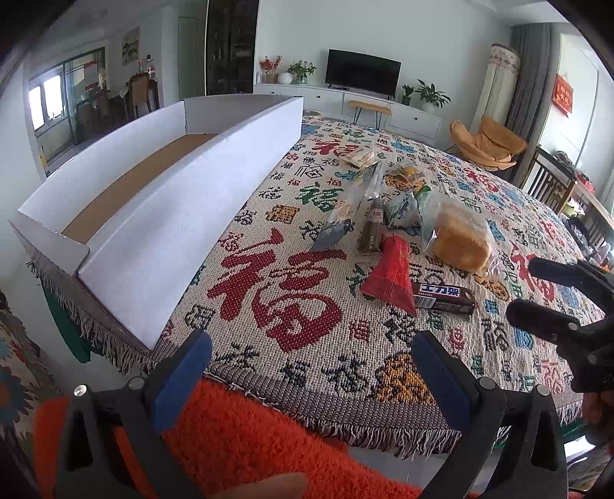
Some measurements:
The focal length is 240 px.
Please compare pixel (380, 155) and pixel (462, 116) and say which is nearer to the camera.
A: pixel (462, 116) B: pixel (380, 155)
B
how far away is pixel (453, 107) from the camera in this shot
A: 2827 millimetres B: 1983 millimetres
B
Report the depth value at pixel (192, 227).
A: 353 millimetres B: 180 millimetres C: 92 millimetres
B
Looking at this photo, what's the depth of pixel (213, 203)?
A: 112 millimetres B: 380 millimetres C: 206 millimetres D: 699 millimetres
C
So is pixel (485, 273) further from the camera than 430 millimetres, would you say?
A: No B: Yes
A
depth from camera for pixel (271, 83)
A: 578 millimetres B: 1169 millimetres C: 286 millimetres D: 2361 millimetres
D
